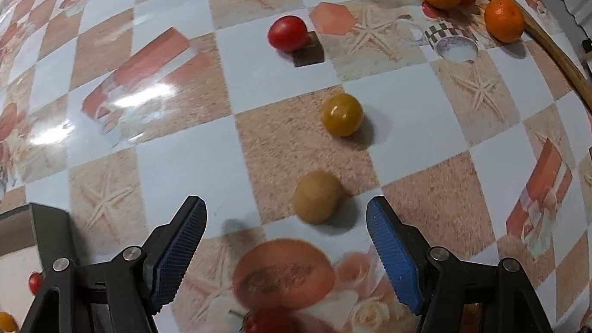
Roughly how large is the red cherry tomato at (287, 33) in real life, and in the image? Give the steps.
Actual size ~ 2.4 cm
Edge pixels: (269, 42), (305, 25)
Size in the image = sqrt((305 - 269)**2 + (42 - 25)**2) = 40 px
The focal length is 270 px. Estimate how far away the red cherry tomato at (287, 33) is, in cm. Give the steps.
Depth = focal length * actual size / size in the image = 270 * 2.4 / 40 = 16.2 cm
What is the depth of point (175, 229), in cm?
8.8
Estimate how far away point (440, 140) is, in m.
0.141
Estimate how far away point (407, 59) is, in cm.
15.9
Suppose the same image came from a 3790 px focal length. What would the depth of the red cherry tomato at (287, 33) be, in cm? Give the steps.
Depth = focal length * actual size / size in the image = 3790 * 2.4 / 40 = 227.4 cm
